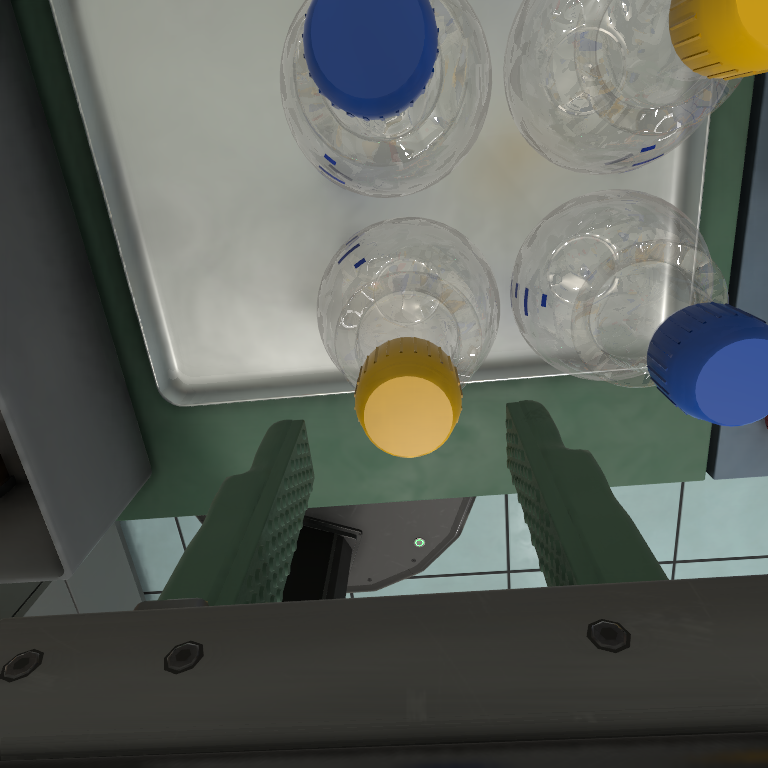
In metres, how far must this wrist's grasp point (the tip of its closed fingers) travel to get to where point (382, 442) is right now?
0.020

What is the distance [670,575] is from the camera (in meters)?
1.395

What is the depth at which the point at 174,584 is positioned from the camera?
0.100 metres

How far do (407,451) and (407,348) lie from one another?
3.4 cm

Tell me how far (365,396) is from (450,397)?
2.6 centimetres

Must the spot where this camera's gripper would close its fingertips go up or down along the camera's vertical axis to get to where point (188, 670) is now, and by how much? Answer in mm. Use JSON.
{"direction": "down", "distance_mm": 17}

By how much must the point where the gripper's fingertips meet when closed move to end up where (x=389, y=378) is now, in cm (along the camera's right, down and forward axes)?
(-0.5, -1.8, 1.1)

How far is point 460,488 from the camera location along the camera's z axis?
0.391m

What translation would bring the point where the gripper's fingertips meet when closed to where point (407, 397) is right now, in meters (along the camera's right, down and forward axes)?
(0.001, -0.012, 0.013)

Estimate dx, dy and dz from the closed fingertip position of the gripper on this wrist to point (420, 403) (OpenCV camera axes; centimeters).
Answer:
(0.5, -1.0, 1.3)

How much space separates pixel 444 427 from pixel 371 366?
0.101 feet

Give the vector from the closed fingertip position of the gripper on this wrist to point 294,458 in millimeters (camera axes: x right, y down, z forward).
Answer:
(-30, 3, -18)

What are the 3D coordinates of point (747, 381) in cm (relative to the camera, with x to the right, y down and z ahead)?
(10.9, -0.1, 16.9)

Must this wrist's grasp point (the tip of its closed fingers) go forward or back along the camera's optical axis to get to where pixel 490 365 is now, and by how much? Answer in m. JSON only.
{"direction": "forward", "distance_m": 0.187}

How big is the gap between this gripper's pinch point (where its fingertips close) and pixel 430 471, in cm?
23.0

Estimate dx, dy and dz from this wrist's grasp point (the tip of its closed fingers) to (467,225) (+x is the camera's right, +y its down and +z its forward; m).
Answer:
(0.041, -0.106, 0.158)

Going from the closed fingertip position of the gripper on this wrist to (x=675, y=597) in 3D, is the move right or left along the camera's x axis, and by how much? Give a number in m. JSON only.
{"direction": "right", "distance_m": 0.029}

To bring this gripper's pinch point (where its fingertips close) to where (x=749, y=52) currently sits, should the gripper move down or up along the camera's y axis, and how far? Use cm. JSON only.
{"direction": "up", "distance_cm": 9.9}

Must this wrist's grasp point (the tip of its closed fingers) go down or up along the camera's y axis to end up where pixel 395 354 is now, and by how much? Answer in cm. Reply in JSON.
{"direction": "up", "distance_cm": 2.6}

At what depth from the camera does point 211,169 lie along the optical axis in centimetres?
31.4
